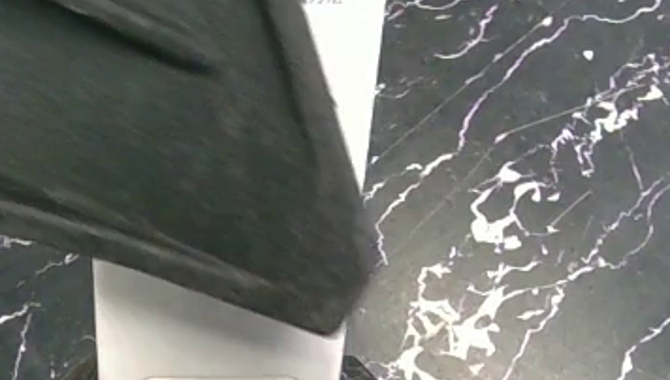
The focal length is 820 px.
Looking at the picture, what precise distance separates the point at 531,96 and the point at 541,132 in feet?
0.063

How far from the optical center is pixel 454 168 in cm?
41.8

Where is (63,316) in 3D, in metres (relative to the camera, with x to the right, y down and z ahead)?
(-0.141, 0.065, 0.408)

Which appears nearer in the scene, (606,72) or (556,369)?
(556,369)

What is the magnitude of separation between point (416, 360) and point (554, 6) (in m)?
0.193

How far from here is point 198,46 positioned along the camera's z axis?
3.35 inches

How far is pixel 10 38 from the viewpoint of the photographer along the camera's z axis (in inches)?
3.12

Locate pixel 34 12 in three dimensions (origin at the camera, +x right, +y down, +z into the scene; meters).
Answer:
(-0.029, -0.017, 0.080)

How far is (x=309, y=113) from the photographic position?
0.091m

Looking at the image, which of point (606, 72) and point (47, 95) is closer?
point (47, 95)

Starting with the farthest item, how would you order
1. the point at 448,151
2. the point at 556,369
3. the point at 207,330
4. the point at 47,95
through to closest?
1. the point at 448,151
2. the point at 556,369
3. the point at 207,330
4. the point at 47,95

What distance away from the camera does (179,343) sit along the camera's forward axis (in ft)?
0.376

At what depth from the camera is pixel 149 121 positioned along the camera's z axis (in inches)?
3.39

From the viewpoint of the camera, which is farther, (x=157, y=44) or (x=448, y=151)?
(x=448, y=151)

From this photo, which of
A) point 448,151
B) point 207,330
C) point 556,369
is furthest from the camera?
point 448,151

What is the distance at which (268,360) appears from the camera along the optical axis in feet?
0.388

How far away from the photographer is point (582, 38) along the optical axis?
432 millimetres

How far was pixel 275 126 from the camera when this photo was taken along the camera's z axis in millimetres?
90

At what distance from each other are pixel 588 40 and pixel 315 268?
368mm

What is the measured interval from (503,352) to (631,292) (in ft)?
0.219

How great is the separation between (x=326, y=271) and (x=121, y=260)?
0.024 metres

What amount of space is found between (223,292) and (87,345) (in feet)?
1.103

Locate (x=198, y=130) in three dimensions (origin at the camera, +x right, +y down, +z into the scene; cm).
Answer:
(-1.5, -0.6, 8.8)
